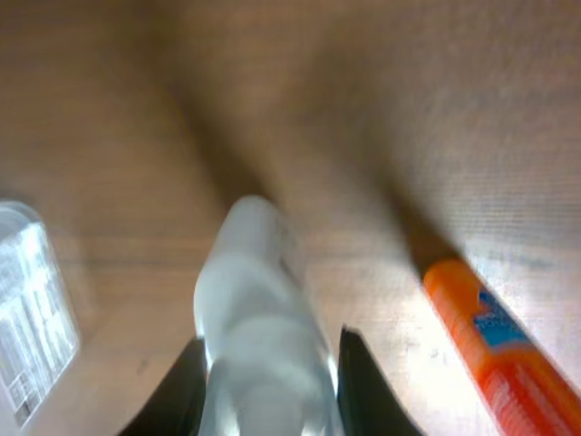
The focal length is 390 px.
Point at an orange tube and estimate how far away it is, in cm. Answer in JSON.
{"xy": [536, 406], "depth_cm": 12.8}
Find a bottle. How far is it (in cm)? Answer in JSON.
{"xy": [270, 397], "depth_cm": 7.3}
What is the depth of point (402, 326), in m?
0.23
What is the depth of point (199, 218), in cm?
21.8
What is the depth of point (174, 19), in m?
0.18
